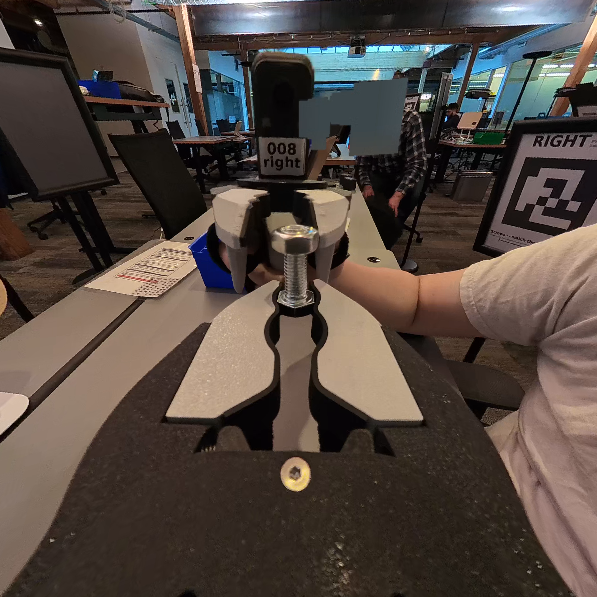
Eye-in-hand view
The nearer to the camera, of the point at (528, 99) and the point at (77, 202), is the point at (77, 202).
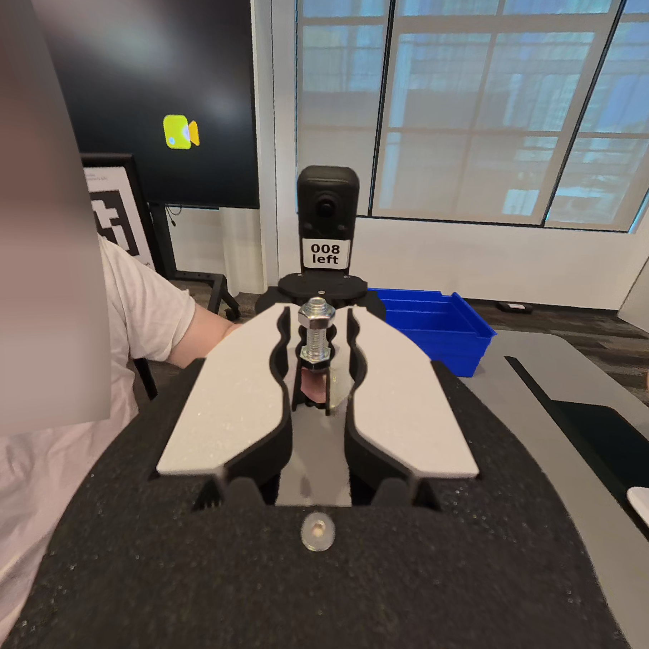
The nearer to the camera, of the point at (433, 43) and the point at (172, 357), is the point at (172, 357).
